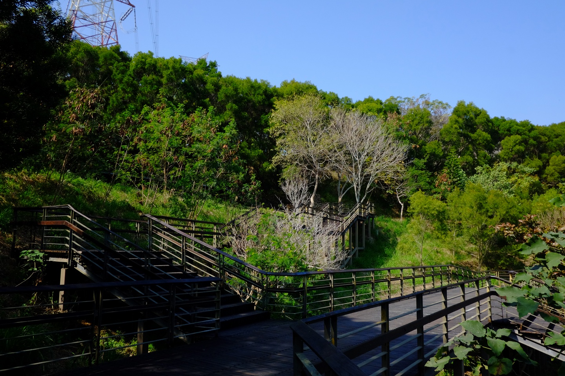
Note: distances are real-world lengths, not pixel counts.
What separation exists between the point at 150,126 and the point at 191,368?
11.7m

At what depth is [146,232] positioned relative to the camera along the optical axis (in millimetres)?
10852

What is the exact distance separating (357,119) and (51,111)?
74.1 ft

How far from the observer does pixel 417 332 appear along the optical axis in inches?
223

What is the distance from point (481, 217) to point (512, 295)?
2376cm

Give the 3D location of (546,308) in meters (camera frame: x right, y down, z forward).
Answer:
(5.60, 2.55, 8.69)

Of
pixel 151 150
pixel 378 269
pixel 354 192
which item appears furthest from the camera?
pixel 354 192

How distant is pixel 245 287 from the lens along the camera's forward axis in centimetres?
1018

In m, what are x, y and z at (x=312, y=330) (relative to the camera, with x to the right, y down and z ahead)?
(0.19, 0.93, 2.66)

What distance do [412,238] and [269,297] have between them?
22.9m

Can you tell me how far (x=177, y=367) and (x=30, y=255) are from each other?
5.11 m

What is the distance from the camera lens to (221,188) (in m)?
16.0

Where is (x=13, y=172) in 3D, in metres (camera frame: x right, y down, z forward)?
(-7.33, -0.42, 11.14)

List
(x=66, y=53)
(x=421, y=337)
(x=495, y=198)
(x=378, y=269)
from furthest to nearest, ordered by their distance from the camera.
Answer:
(x=495, y=198)
(x=378, y=269)
(x=66, y=53)
(x=421, y=337)

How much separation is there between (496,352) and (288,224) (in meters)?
9.51

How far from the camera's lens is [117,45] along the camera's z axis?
2792 centimetres

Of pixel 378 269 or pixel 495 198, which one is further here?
pixel 495 198

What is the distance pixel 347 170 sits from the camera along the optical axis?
3000cm

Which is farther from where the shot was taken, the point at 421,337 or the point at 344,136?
the point at 344,136

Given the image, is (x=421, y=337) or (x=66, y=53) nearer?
(x=421, y=337)

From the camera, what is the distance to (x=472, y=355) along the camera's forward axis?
24.3 feet

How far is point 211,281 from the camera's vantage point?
6523 millimetres

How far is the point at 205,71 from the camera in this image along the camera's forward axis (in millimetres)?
31281
